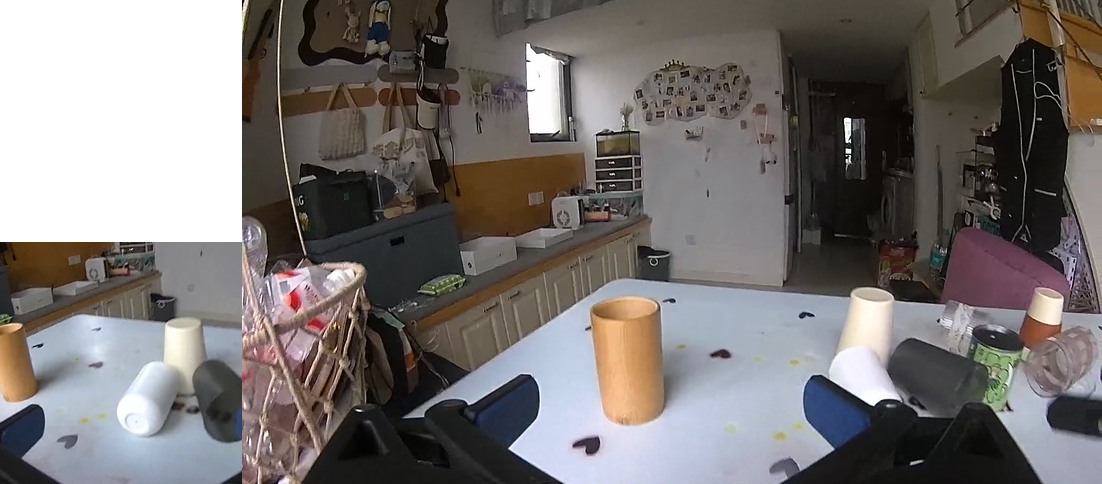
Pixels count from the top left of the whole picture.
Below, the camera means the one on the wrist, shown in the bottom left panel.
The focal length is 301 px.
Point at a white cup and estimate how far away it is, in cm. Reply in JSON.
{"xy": [148, 403], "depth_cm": 32.6}
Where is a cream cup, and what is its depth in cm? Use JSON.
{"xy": [184, 350], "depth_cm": 40.9}
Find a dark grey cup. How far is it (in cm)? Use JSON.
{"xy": [218, 402], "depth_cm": 29.8}
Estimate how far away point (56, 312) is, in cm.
192.4
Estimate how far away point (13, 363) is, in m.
0.427
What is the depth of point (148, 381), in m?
0.361
